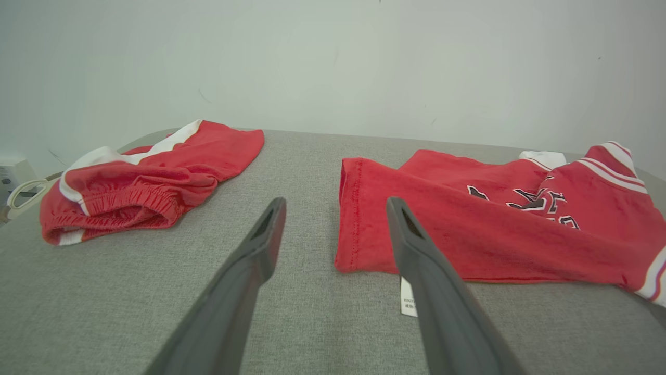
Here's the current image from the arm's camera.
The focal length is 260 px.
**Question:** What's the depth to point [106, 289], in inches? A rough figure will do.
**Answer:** It's about 7in away.

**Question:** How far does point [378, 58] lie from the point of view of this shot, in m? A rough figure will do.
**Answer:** Somewhere near 0.56m.

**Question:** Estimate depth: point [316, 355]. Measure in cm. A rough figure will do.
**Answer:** I'd say 16cm.

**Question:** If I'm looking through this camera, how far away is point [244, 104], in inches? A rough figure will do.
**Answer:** Its depth is about 23in.

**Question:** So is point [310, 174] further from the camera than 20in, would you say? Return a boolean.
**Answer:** false

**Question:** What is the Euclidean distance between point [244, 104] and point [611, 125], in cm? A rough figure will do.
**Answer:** It's about 96cm.

